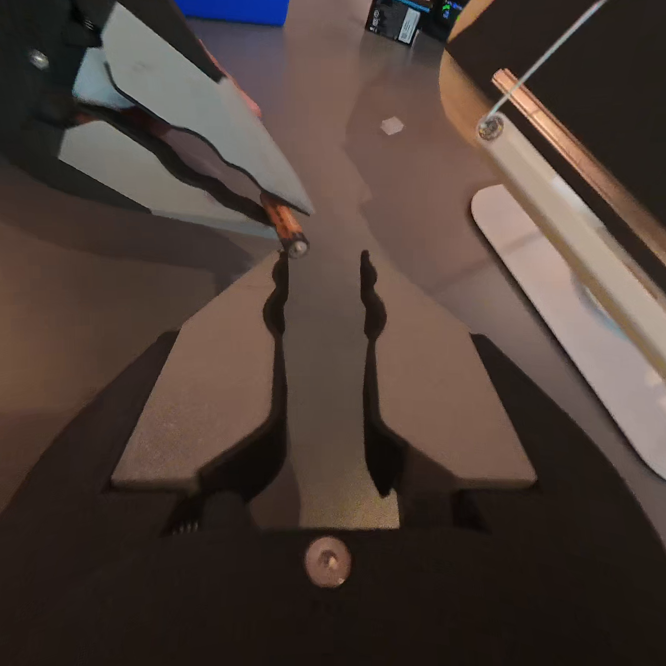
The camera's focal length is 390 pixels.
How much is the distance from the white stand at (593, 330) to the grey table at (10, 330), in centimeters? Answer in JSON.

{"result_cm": 33.6}

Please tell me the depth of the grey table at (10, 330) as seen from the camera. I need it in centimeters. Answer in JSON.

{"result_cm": 18.6}

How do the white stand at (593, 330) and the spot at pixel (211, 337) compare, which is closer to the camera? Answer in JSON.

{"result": "spot at pixel (211, 337)"}

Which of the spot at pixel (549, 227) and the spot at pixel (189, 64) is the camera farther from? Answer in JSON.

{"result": "spot at pixel (549, 227)"}

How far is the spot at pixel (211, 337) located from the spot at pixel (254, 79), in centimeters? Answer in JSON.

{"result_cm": 29.4}

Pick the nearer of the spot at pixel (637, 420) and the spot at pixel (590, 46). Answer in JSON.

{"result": "spot at pixel (590, 46)"}

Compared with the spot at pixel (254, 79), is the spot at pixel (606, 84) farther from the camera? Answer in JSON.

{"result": false}

